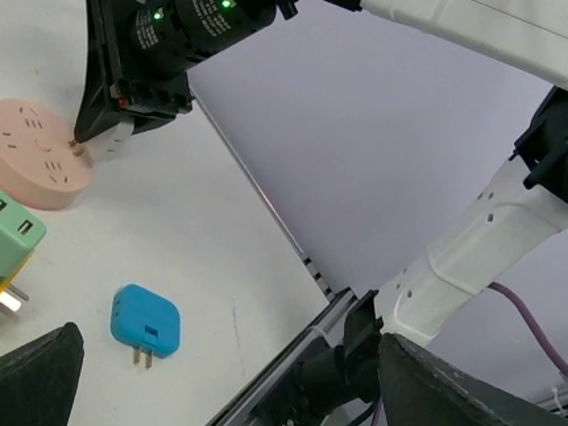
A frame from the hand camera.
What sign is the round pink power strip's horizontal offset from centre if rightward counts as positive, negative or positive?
negative

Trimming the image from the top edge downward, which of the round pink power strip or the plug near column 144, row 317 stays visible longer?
the plug

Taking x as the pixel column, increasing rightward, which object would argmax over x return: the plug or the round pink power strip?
the plug

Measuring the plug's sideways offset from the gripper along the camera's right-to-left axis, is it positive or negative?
positive

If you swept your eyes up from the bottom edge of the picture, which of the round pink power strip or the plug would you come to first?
the plug

